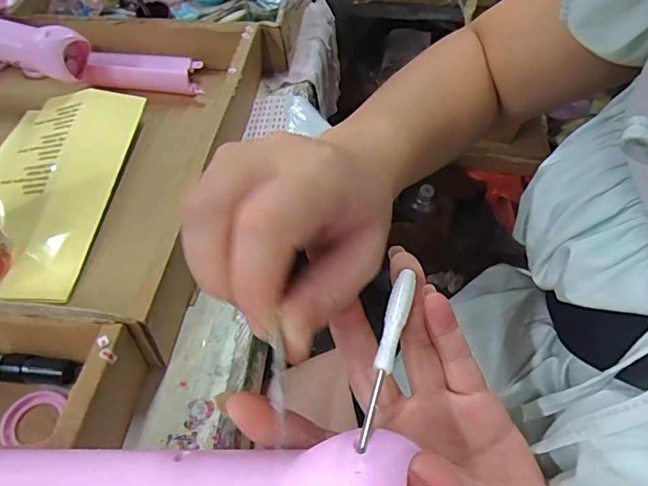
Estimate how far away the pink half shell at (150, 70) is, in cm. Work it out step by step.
Edge pixels: (81, 78), (202, 89)
Actual size across the line of sight: about 12.2 cm
Size in the image = sqrt((202 - 81)^2 + (89 - 78)^2) = 121 px
Focal length: about 490 px
Distance = focal length * actual size / size in the image = 490 * 12.2 / 121 = 49.4 cm
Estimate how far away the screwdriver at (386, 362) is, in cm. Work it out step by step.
Edge pixels: (408, 268), (363, 453)
Actual size across the line of sight: about 7.2 cm
Size in the image = sqrt((408 - 363)^2 + (453 - 268)^2) = 190 px
Distance = focal length * actual size / size in the image = 490 * 7.2 / 190 = 18.6 cm
